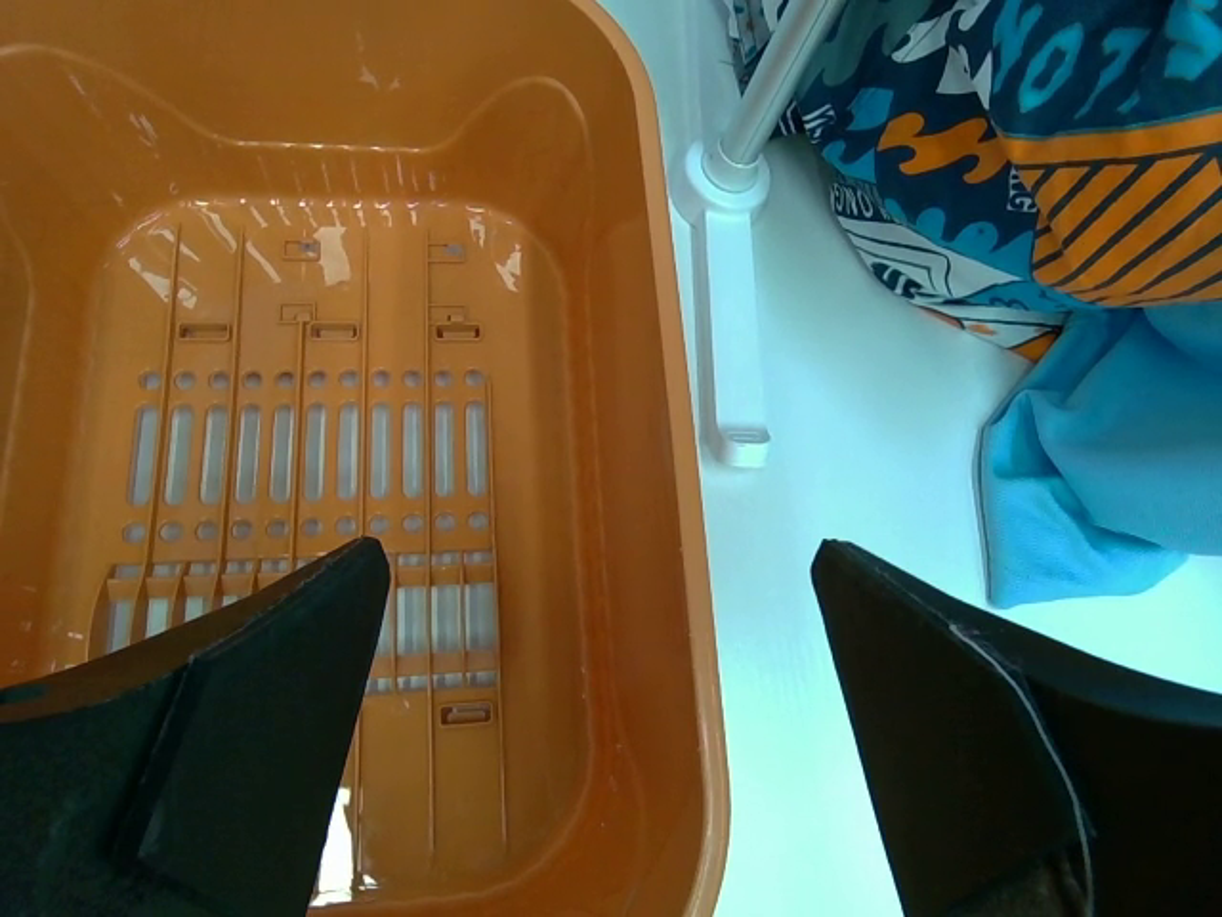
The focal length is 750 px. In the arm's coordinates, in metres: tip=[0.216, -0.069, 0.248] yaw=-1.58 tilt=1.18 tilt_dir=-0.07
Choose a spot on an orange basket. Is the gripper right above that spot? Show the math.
Orange basket: pixel (669, 384)
Spot straight below the gripper: (536, 644)
Gap right in the picture: about 0.032 m
Gap up in the picture: about 0.075 m
Picture right, in the arm's axes = (cos(yaw), sin(yaw)) = (cos(-1.58), sin(-1.58)) = (-0.009, -1.000)
Picture up, in the arm's axes = (-sin(yaw), cos(yaw)) = (1.000, -0.009)
Move = gap right * picture right + gap up * picture up = 0.032 * (-0.009, -1.000) + 0.075 * (1.000, -0.009) = (0.075, -0.033) m
Target = tip + move = (0.216, -0.069) + (0.075, -0.033) = (0.291, -0.102) m
Length of the move = sqrt(0.075^2 + (-0.033)^2) = 0.082 m
Lined up (within 0.02 m)? 0.082 >= 0.02, so no
